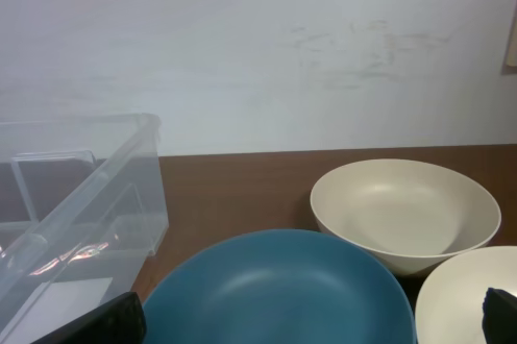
Q1. Along the viewing direction, how far away is the blue bowl located at (281, 303)? No need to be exact. Tell me briefly.
A1. 0.31 m.

Q2. In the left-right direction, how far is the blue bowl located at (281, 303) from the fingers? No need to be exact. Answer in a sentence.
A2. It's 0.02 m left.

